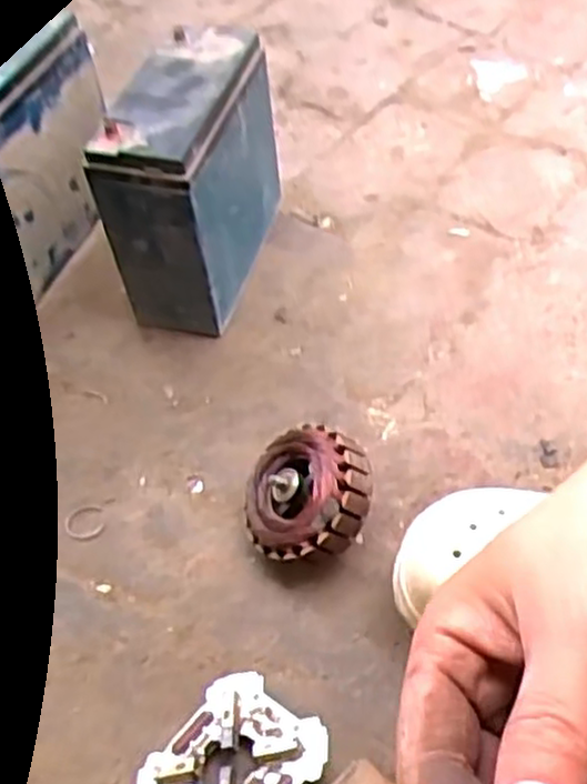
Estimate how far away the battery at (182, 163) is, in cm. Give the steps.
Opposite edges: (178, 25), (210, 337)
Physical size ≈ 25.4 cm
Apparent size = √((210 - 178)² + (337 - 25)²) = 314 px
Focal length ≈ 800 px
Distance from the camera = focal length · physical size / apparent size = 800 · 25.4 / 314 = 64.7 cm
